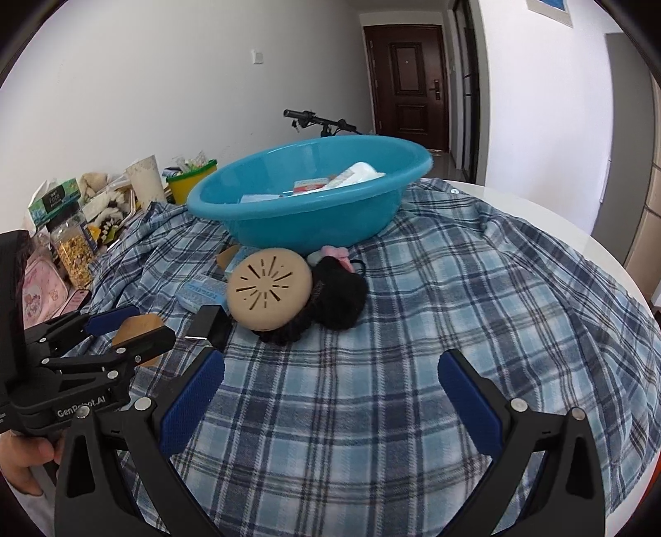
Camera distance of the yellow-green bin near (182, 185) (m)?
It's about 0.530 m away.
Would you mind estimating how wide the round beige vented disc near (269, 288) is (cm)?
8.0 cm wide.
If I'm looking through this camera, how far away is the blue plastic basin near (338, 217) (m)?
About 0.244 m.
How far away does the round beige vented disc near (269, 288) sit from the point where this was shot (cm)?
21.5 cm.
